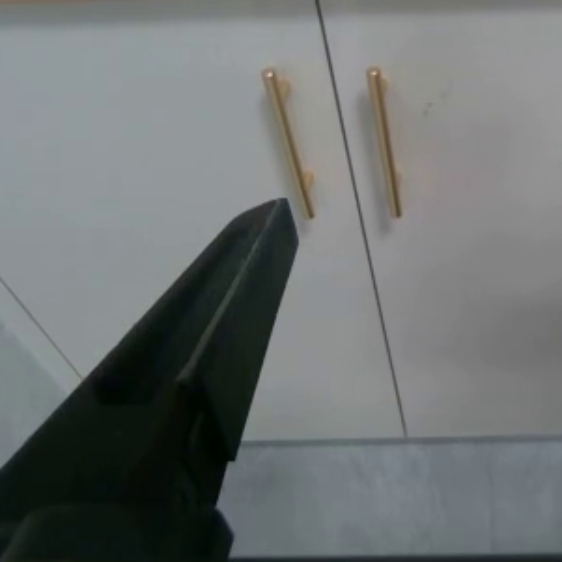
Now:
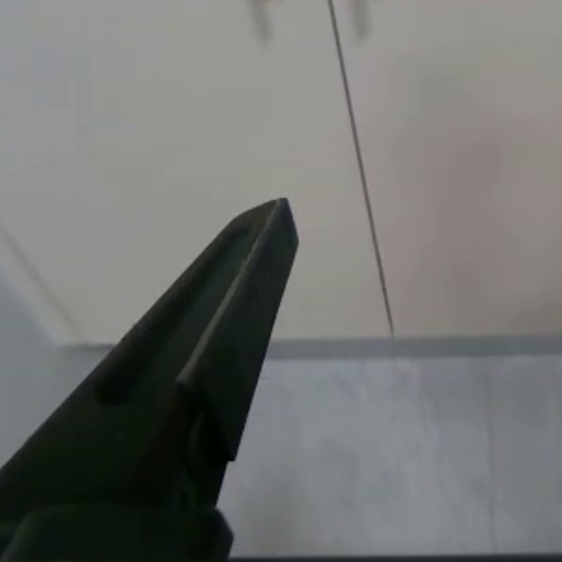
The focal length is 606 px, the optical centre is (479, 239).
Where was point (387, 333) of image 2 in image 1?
[401, 434]
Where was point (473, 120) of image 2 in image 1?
[478, 288]
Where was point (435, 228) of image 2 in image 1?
[445, 361]
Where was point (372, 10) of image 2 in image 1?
[394, 216]
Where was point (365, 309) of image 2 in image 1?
[382, 417]
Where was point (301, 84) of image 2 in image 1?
[332, 266]
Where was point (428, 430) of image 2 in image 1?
[437, 517]
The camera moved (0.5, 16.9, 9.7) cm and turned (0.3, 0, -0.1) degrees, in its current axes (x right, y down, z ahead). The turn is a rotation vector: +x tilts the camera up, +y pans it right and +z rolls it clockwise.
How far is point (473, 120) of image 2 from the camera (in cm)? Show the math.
Same point in image 1: (478, 288)
Lens distortion: small
Without the rotation = (478, 288) rotated by (-0.3, 0, 0.1) degrees = (478, 291)
Parallax in y = 291 − 120 = 171 px
Pixels from centre = 291 − 239 = 52 px
Depth = (focal length × move down − pixels from centre × move ahead) / parallax = (606 × 16.9 − 52 × 9.7) / 171 = (10241.4 − 504.4) / 171 = 9737 / 171 = 56.9 cm
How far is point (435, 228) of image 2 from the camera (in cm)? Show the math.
Same point in image 1: (445, 361)
Lens distortion: small
Without the rotation = (445, 361) rotated by (-0.3, 0, 0.1) degrees = (445, 364)
Parallax in y = 364 − 228 = 136 px
Pixels from centre = 364 − 239 = 125 px
Depth = (focal length × move down − pixels from centre × move ahead) / parallax = (606 × 16.9 − 125 × 9.7) / 136 = (10241.4 − 1212.5) / 136 = 9028.9 / 136 = 66.4 cm
